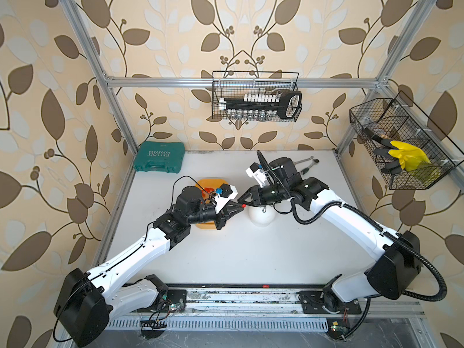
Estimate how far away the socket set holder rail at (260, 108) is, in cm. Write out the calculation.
Edges: (259, 94), (262, 121)
Actual size ~ 11.4 cm
Apparent size = sqrt((262 - 259)**2 + (121 - 94)**2) = 27 px
Focal length ~ 210 px
Depth = focal length * actual size / apparent size = 210 * 11.4 / 27 = 88.7 cm
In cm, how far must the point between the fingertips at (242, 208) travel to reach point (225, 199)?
11.4
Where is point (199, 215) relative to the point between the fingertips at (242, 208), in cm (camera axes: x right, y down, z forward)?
-13.4, 0.5, -8.3
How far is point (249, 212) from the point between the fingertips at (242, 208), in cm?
22.0
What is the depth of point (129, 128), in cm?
114.6
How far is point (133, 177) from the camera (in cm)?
112.3
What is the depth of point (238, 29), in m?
0.798
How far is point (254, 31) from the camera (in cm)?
80.4
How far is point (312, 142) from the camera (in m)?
1.223
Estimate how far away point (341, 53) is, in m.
0.853
